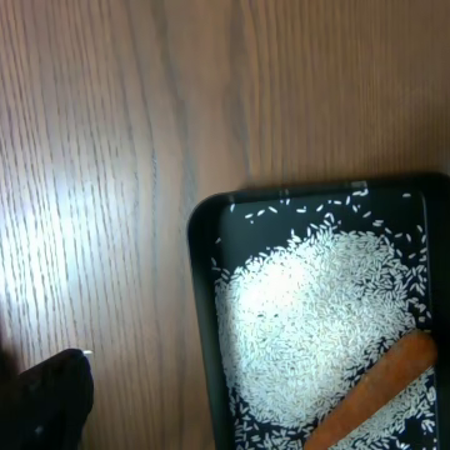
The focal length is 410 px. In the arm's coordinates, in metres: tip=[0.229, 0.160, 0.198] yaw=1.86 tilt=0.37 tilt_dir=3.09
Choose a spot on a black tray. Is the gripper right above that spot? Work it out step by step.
Black tray: pixel (431, 208)
Where the gripper would land: (242, 242)
Offset right in the image ≈ 0.143 m
Offset up in the image ≈ 0.027 m
Image right, in the arm's axes = (cos(yaw), sin(yaw)) = (cos(1.86), sin(1.86)) = (-0.285, 0.958)
Image up, in the arm's axes = (-sin(yaw), cos(yaw)) = (-0.958, -0.285)
Move = offset right * image right + offset up * image up = 0.143 * (-0.285, 0.958) + 0.027 * (-0.958, -0.285) = (-0.067, 0.129) m
Goal = tip + move = (0.229, 0.160) + (-0.067, 0.129) = (0.162, 0.289) m
Length of the move = sqrt((-0.067)^2 + 0.129^2) = 0.145 m
Lined up (within 0.02 m)? 0.145 >= 0.02, so no
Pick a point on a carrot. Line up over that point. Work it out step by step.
Carrot: pixel (409, 356)
Where the gripper would land: (242, 242)
Offset right in the image ≈ 0.123 m
Offset up in the image ≈ -0.082 m
Image right, in the arm's axes = (cos(yaw), sin(yaw)) = (cos(1.86), sin(1.86)) = (-0.285, 0.958)
Image up, in the arm's axes = (-sin(yaw), cos(yaw)) = (-0.958, -0.285)
Move = offset right * image right + offset up * image up = 0.123 * (-0.285, 0.958) + (-0.082) * (-0.958, -0.285) = (0.044, 0.141) m
Goal = tip + move = (0.229, 0.160) + (0.044, 0.141) = (0.273, 0.301) m
Length of the move = sqrt(0.044^2 + 0.141^2) = 0.148 m
Lined up already (within 0.02 m)? 0.148 >= 0.02, so no
